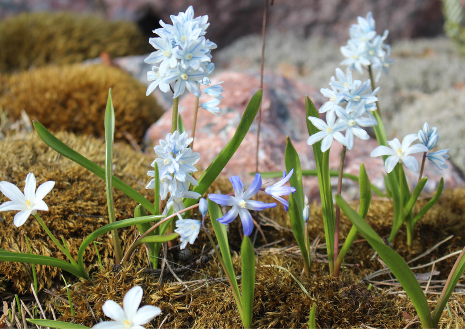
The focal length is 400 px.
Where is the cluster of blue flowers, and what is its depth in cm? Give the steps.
Location: (184, 58)
Edge pixels: (173, 14), (202, 107)
Apparent span = sqrt((202 - 173)^2 + (107 - 14)^2) = 97 px
Physical span: about 5.8 cm
Depth = focal length * physical span / apparent span = 400 * 5.8 / 97 = 23.9 cm
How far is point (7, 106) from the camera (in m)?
0.550
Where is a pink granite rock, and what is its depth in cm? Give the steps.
Location: (276, 132)
Edge pixels: (164, 113), (464, 185)
Apparent span = sqrt((464 - 164)^2 + (185 - 113)^2) = 309 px
Physical span: about 39.1 cm
Depth = focal length * physical span / apparent span = 400 * 39.1 / 309 = 50.6 cm
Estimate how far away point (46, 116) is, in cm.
53.6
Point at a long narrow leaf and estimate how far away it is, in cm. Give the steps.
Location: (109, 173)
Edge pixels: (110, 88), (117, 262)
Apparent span = sqrt((117 - 110)^2 + (262 - 88)^2) = 174 px
Physical span: about 12.1 cm
Depth = focal length * physical span / apparent span = 400 * 12.1 / 174 = 27.8 cm
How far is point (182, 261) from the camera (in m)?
0.315
